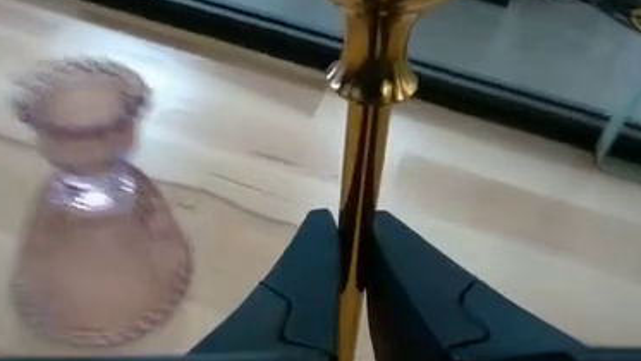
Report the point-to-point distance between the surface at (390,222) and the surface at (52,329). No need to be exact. ~162 millimeters
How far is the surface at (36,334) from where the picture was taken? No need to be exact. About 206 millimeters.
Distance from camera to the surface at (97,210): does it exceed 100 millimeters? yes
